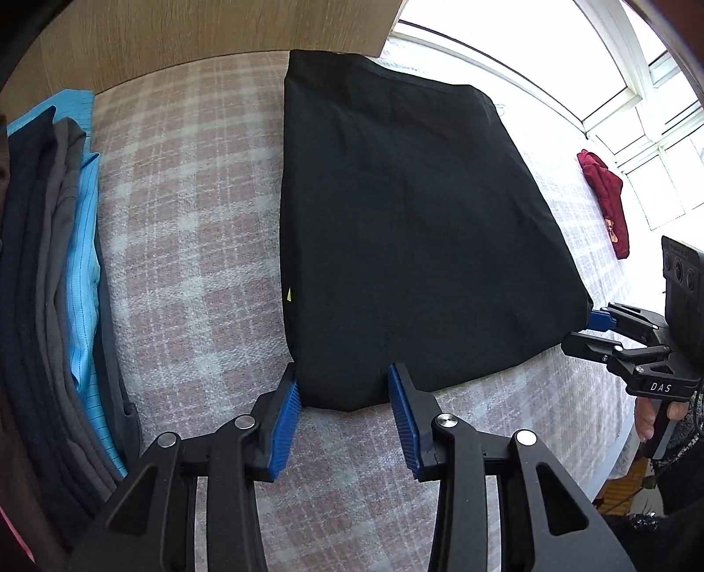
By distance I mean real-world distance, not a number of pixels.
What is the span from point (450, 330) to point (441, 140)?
0.153 meters

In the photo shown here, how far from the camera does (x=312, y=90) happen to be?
0.166m

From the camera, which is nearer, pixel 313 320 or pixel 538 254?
pixel 313 320

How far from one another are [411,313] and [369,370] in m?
0.039

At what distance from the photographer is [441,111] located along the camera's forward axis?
194 mm

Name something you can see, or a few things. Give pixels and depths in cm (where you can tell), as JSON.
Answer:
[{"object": "red garment", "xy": [605, 198]}, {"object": "pink-and-white plaid bed cover", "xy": [185, 229]}, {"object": "black garment", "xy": [396, 211], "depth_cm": 15.5}, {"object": "wooden headboard", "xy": [219, 31]}]

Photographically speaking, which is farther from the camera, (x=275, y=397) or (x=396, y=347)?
(x=396, y=347)

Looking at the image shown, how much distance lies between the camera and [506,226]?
7.01 inches

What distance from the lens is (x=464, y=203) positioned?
0.559ft

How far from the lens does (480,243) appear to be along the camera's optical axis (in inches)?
6.59

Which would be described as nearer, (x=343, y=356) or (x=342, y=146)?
(x=343, y=356)

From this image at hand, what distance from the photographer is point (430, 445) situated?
0.229ft

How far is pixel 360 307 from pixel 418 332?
35 mm

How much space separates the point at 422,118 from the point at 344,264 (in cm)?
15.6

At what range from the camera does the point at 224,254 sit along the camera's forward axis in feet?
0.442

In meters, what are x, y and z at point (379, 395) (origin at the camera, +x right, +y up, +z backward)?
(0.015, -0.048, -0.128)

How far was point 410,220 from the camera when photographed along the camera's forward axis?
0.513ft

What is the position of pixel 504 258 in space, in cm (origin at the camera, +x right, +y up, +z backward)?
(11.3, 2.9, -17.1)
